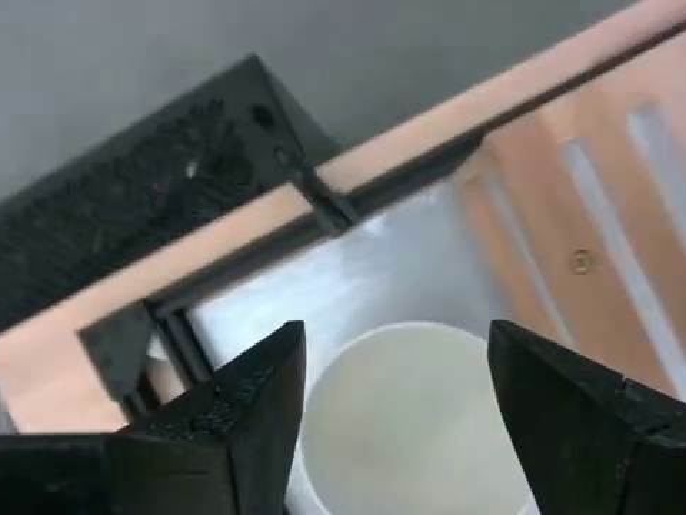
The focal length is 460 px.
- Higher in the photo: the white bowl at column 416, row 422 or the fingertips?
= the fingertips
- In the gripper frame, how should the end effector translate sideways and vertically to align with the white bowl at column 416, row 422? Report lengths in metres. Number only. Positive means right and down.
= +0.035, +0.180
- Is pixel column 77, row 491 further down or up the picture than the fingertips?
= down
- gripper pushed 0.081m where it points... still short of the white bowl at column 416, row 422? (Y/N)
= Y
